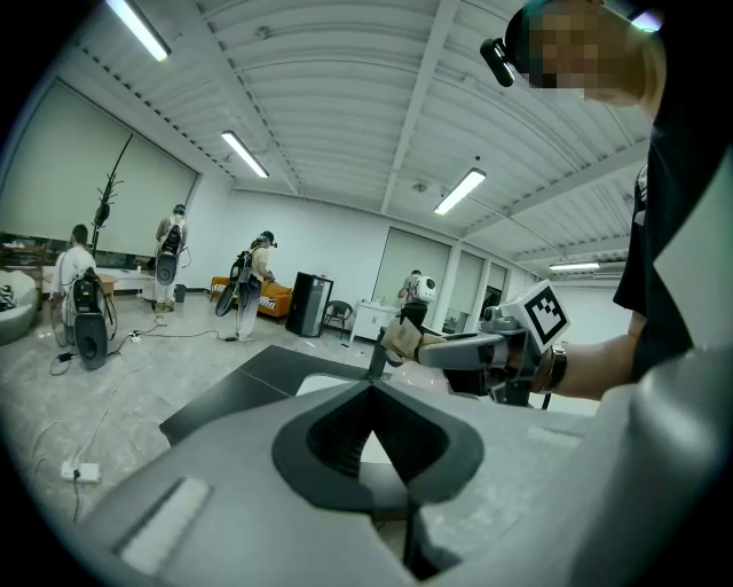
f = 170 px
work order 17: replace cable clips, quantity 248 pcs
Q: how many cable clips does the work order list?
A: it lists 248 pcs.
Q: Estimate depth: the point at pixel x=409, y=373. Reply in plain English.
A: Estimated at 20 cm.
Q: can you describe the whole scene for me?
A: it's a fisheye view of a bright white room with strip lights on the ceiling and several people spread around, some wearing bulky black backpacks. a person in a dark top stands close on the right with a handheld device that has a black and white square marker on it. there's an orange sofa by the back wall, and cables run across the shiny floor.
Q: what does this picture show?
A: a wide fisheye shot of people with backpacks and handheld gear working in a large white room, with dark gripper jaws in the foreground.
Q: Is the separation between the point at x=414, y=306 and the camera under 400 cm? True or false?
A: true
Q: What distance separates the point at x=285, y=252 from the camera? Reply in plain English.
A: 351 cm from the camera.
Q: How much distance separates the camera from the point at x=459, y=250? Reply in plain English.
A: Approximately 365 cm.
